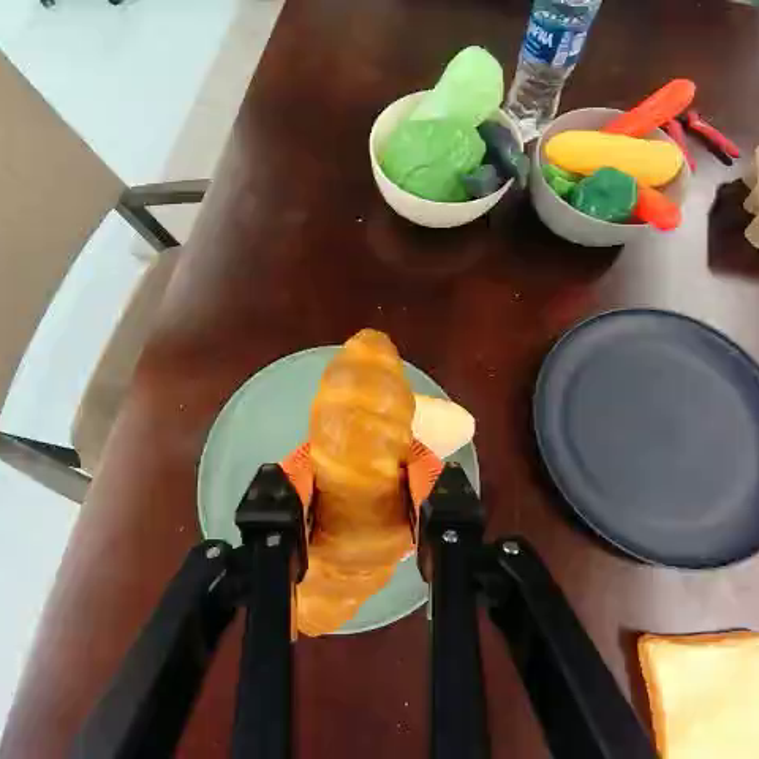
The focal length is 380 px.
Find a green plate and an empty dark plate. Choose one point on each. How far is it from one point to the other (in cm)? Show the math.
Green plate: at (241, 459), depth ≈ 36.3 cm
Empty dark plate: at (663, 438), depth ≈ 36.8 cm
Gap in the image plane ≈ 41.4 cm
Depth gap = 36.8 - 36.3 = 0.5 cm
Total distance = √(gap in the image plane² + depth gap²) = √(41.4² + 0.5²) = 41.4 cm
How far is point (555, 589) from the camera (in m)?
0.110
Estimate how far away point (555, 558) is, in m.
0.339
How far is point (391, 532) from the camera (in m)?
0.160
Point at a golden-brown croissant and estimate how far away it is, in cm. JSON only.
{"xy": [359, 429], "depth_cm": 15.9}
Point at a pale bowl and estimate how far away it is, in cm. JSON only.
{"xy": [430, 206], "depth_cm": 38.9}
